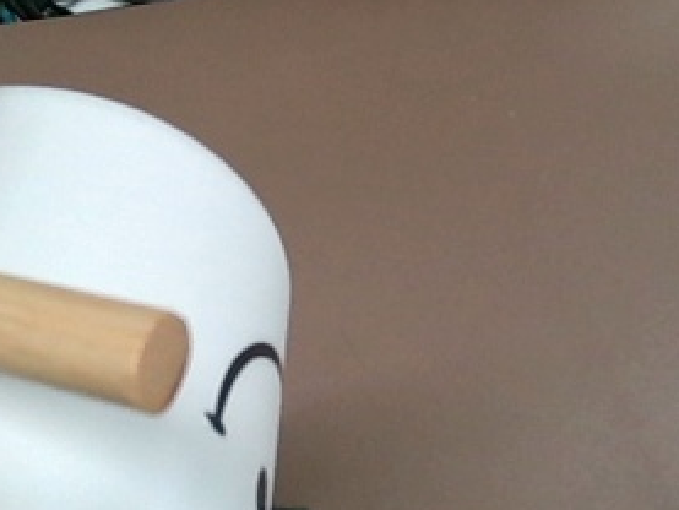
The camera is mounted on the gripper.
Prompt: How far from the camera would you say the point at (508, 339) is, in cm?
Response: 46.2

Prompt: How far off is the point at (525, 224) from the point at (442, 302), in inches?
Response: 2.6

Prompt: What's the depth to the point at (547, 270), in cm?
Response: 48.1

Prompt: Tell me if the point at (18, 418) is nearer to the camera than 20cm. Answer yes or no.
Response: Yes

